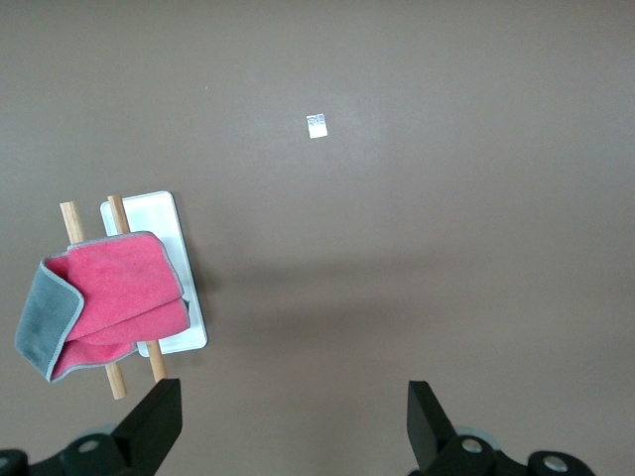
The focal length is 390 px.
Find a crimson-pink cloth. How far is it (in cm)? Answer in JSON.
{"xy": [124, 277], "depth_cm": 44.3}
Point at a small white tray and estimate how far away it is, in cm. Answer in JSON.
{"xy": [151, 212], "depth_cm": 55.5}
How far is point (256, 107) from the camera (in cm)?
53.3
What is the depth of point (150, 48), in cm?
52.4
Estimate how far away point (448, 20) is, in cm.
51.2
